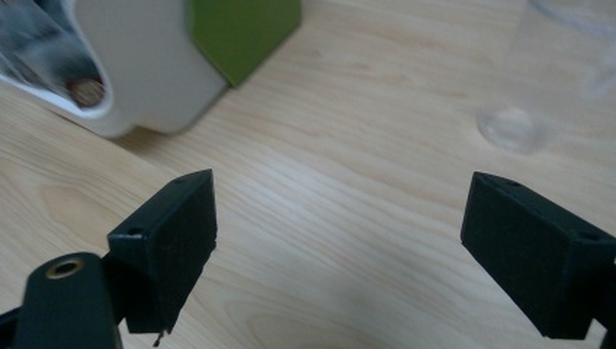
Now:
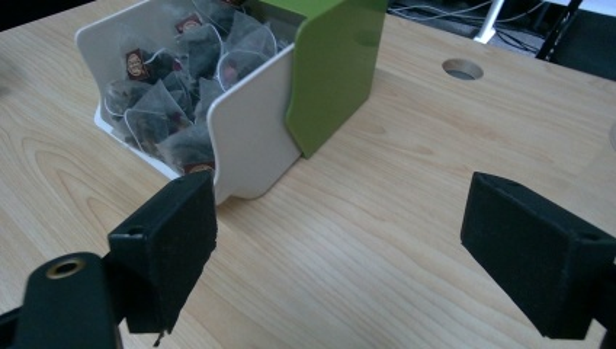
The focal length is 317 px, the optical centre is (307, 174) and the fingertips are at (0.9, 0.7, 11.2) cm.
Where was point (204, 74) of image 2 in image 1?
out of view
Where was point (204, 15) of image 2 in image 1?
out of view
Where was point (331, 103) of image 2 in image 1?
[251, 22]
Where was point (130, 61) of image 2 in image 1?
out of view
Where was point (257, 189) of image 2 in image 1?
[175, 120]
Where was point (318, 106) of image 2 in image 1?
[233, 22]
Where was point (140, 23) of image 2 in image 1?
out of view
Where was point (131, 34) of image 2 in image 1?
out of view
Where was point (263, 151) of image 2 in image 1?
[171, 72]
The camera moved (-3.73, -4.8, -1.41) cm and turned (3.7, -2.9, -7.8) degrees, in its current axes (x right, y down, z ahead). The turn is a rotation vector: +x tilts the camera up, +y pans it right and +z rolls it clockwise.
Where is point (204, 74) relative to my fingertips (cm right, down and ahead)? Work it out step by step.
Same point in image 1: out of view, so can't triangulate
Depth by eye ≈ 23.1 cm
Right of the camera = (x − centre x) × depth ÷ focal length = (204 − 307) × 23.1 ÷ 317 = -7.5 cm
Down from the camera = (y − centre y) × depth ÷ focal length = (74 − 174) × 23.1 ÷ 317 = -7.3 cm
From the fingertips = (right, down, depth) − fingertips = (-7.5, -7.3, 23.1) − (0.9, 0.7, 11.2) = (-8.4, -8.0, 11.9) cm
Would closing now pinch that exact spot? no
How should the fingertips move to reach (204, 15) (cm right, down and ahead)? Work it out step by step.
Same point in image 1: out of view, so can't triangulate
Depth by eye ≈ 23.5 cm
Right of the camera = (x − centre x) × depth ÷ focal length = (204 − 307) × 23.5 ÷ 317 = -7.6 cm
Down from the camera = (y − centre y) × depth ÷ focal length = (15 − 174) × 23.5 ÷ 317 = -11.8 cm
From the fingertips = (right, down, depth) − fingertips = (-7.6, -11.8, 23.5) − (0.9, 0.7, 11.2) = (-8.5, -12.5, 12.3) cm
Would closing now pinch that exact spot? no
